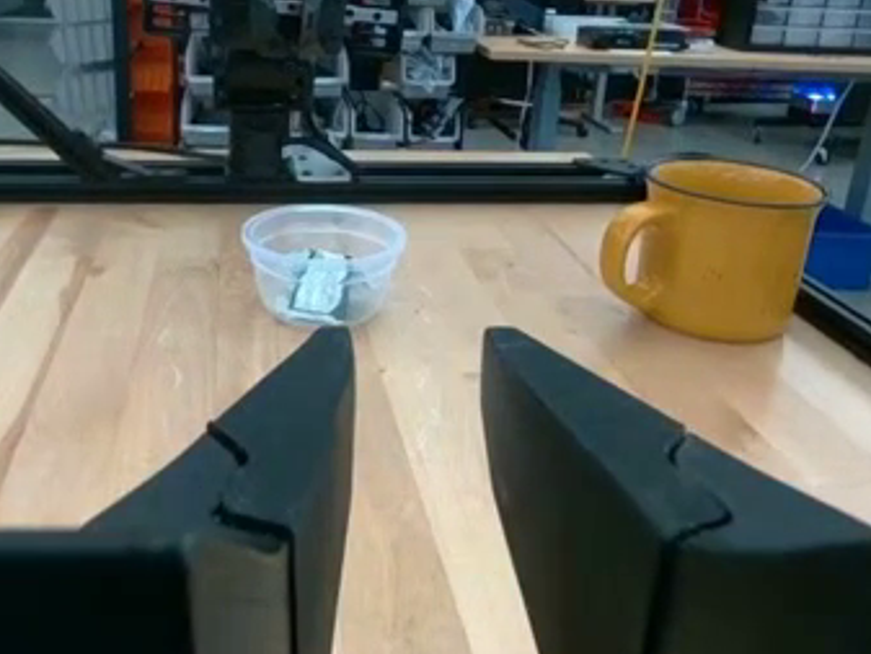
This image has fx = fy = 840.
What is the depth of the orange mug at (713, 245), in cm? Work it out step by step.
Real size ≈ 11.8 cm
Endpoints: (617, 217), (800, 271)
Size in pixels = √((800 - 617)² + (271 - 217)²) = 191 px
Distance from the camera = focal length × real size / size in pixels = 840 × 11.8 / 191 = 51.9 cm
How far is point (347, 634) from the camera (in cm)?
30.1
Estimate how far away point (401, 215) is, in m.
0.736
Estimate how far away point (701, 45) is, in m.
2.510
